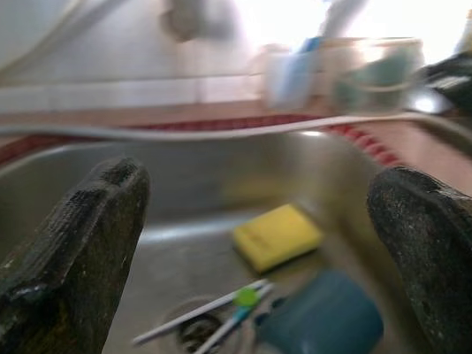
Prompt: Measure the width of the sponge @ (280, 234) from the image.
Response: 69 mm

